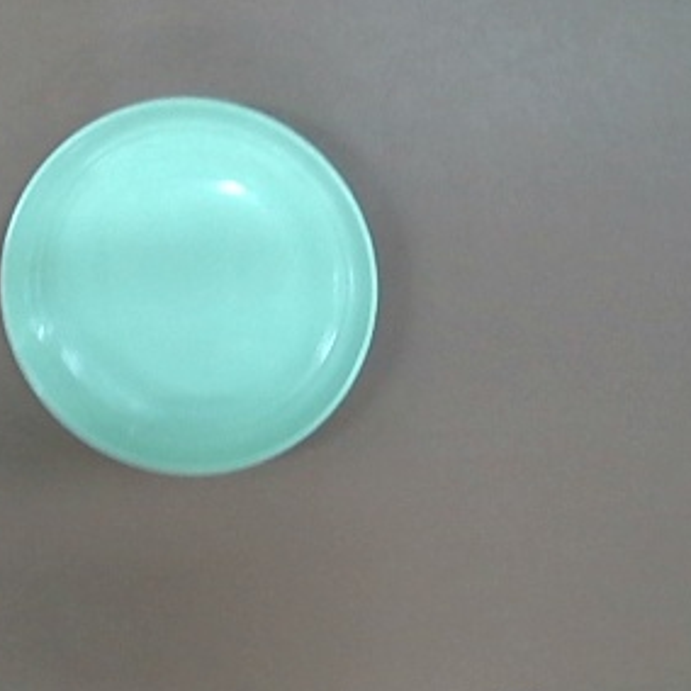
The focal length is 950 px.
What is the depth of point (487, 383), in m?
0.53
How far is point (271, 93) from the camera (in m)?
0.49
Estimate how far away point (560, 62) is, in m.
0.48
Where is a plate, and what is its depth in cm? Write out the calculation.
Position in the image: (190, 266)
Edges: (188, 98), (188, 473)
Apparent size = 473 - 98 = 375 px
Real size ≈ 20.0 cm
Depth = focal length × real size / apparent size = 950 × 20.0 / 375 = 50.7 cm
